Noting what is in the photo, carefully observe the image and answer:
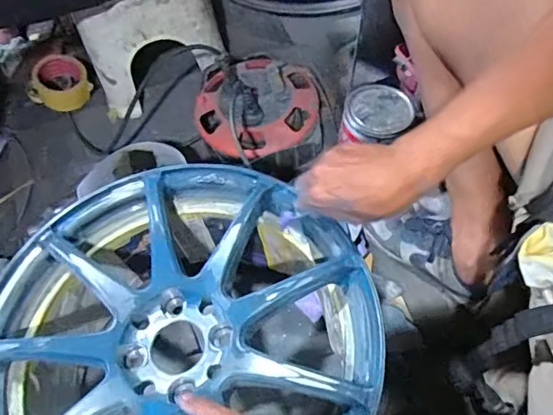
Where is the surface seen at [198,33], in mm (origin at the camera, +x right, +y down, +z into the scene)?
(-131, -291, 858)

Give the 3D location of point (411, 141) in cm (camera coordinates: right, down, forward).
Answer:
(12.2, -5.9, 45.3)

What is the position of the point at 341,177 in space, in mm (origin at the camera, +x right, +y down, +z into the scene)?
(62, -29, 479)

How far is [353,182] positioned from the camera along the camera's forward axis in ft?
1.551

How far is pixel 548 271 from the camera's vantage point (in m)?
0.392

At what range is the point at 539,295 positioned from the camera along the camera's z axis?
40.4 cm

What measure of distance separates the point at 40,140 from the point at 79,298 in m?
0.421

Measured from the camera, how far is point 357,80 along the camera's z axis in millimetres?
836

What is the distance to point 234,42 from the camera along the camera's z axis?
1.019 m

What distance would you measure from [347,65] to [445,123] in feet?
1.475

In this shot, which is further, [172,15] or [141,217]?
[172,15]

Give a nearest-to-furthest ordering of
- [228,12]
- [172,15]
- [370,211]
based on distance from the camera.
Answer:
[370,211] < [172,15] < [228,12]

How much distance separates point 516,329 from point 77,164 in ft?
2.516

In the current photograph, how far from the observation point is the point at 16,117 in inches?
36.92

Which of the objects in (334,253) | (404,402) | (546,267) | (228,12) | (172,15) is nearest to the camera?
(546,267)

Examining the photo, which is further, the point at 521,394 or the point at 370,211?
the point at 521,394

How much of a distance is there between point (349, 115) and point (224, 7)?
1.397 feet

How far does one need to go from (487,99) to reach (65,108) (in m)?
0.772

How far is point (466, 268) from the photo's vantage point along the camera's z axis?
63.7 centimetres

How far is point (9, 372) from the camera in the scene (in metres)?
0.544

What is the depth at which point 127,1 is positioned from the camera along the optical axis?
2.534 ft

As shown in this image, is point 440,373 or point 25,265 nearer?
point 25,265

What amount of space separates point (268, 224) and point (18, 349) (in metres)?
0.307
